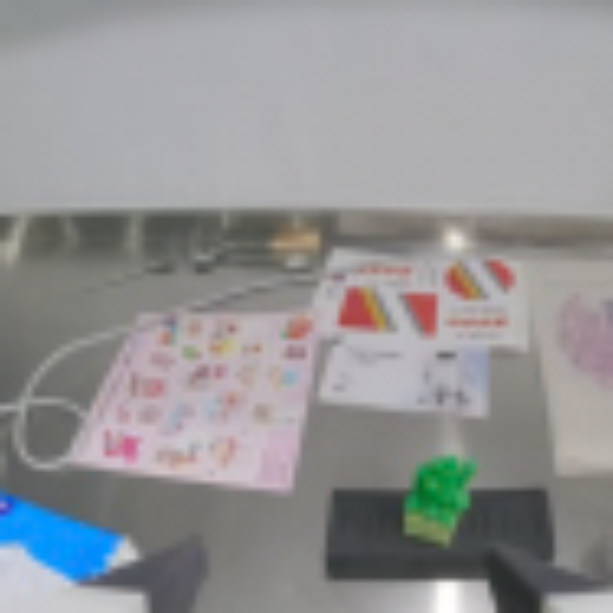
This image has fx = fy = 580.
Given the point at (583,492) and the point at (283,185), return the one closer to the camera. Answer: The point at (583,492)
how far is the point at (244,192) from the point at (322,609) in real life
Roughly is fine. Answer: About 50 centimeters
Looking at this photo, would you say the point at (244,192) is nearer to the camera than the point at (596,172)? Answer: Nope
